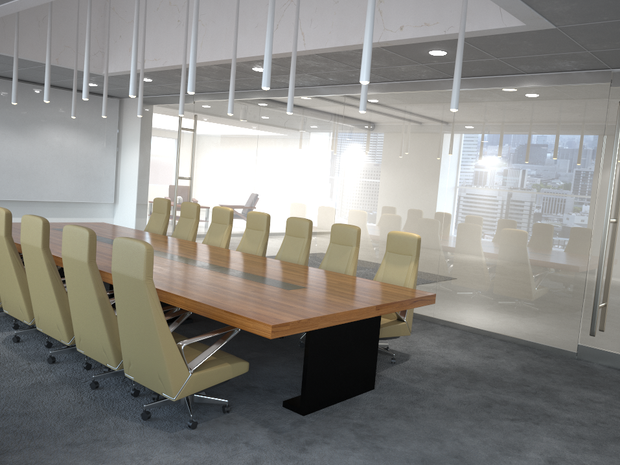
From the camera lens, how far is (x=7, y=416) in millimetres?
4266

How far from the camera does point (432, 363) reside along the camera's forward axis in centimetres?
639

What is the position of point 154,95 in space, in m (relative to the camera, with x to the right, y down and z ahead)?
(-3.47, -3.05, 12.84)

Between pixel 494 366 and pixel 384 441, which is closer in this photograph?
pixel 384 441

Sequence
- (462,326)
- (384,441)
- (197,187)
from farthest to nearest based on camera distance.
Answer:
(197,187)
(462,326)
(384,441)

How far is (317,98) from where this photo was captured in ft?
32.0

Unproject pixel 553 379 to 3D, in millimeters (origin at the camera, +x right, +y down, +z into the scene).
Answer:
(2629, 1583, 6178)

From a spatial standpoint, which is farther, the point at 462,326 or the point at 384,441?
the point at 462,326

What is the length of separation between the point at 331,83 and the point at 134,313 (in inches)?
245

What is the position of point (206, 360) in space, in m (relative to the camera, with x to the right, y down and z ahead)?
(-0.81, 1.00, 4.51)

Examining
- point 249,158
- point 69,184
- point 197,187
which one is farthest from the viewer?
point 69,184

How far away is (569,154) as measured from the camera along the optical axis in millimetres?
7058

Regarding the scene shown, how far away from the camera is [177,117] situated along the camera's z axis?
1238 cm

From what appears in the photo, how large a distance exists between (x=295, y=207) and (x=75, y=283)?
18.9ft

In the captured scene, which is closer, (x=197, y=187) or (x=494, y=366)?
(x=494, y=366)

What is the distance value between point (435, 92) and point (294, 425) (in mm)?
5517

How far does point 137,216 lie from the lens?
1348 centimetres

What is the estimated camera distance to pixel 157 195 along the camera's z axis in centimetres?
1292

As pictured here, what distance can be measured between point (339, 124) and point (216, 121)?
10.5 feet

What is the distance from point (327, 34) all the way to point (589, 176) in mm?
3591

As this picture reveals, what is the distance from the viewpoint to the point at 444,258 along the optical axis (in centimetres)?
822

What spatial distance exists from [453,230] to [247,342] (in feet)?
11.2

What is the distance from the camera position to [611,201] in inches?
259
